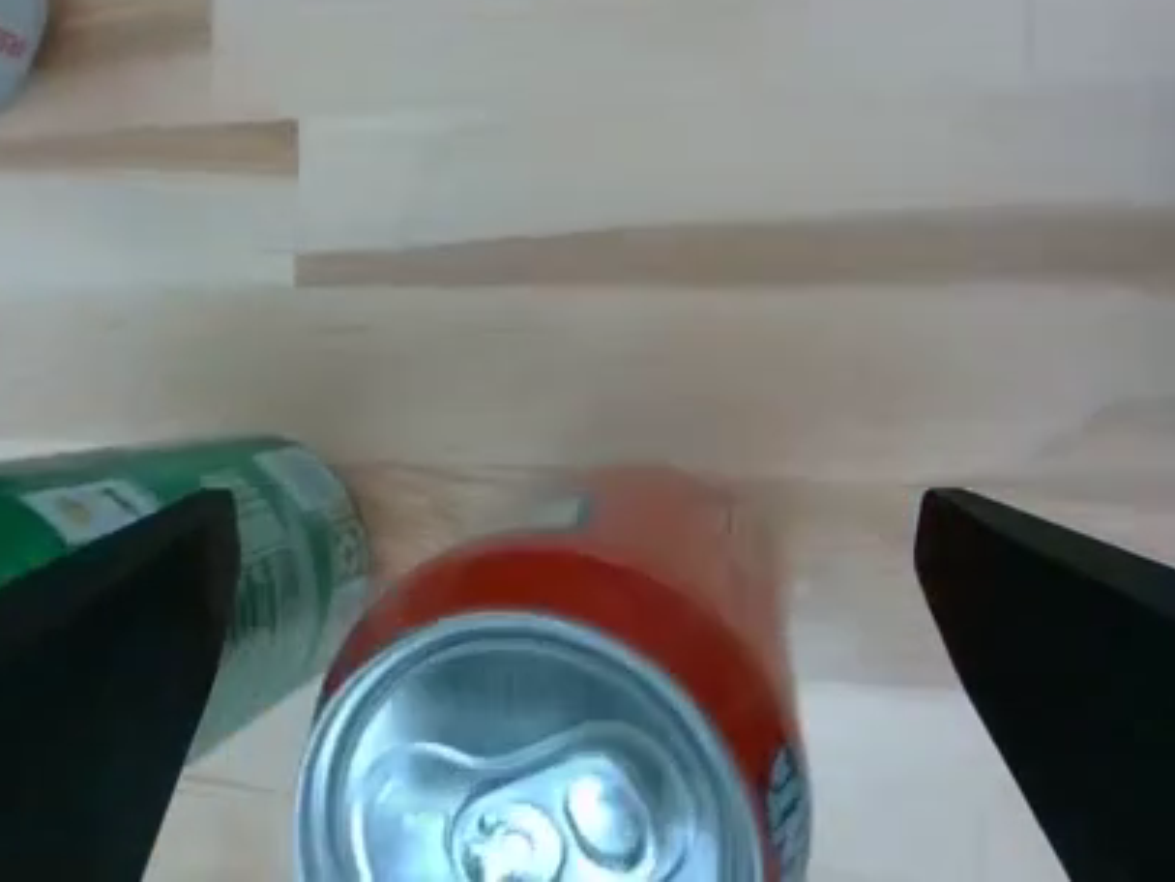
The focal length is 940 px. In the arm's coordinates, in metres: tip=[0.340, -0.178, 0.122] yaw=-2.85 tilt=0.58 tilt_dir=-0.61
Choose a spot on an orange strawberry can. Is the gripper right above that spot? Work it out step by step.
Orange strawberry can: at (555, 706)
Spot straight below the gripper: (626, 523)
Error right in the picture ~ -0.001 m
Error up in the picture ~ -0.017 m
Picture right, in the arm's axes = (cos(yaw), sin(yaw)) = (cos(-2.85), sin(-2.85)) = (-0.958, -0.287)
Picture up, in the arm's axes = (-sin(yaw), cos(yaw)) = (0.287, -0.958)
Move = error right * picture right + error up * picture up = -0.001 * (-0.958, -0.287) + (-0.017) * (0.287, -0.958) = (-0.004, 0.017) m
New position = tip + move = (0.340, -0.178) + (-0.004, 0.017) = (0.336, -0.161) m
Length of the move = sqrt((-0.004)**2 + 0.017**2) = 0.017 m
Lined up (within 0.02 m)? 0.017 < 0.02, so yes
